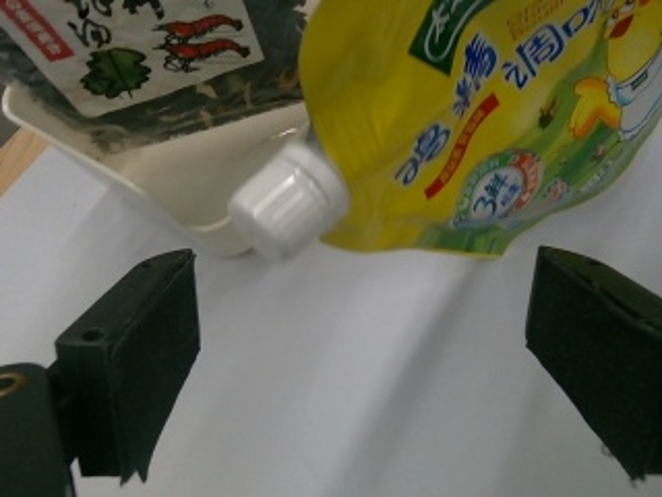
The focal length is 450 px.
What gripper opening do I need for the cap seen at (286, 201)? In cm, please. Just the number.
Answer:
2.4
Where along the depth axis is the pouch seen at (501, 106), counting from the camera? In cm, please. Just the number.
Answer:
13.6
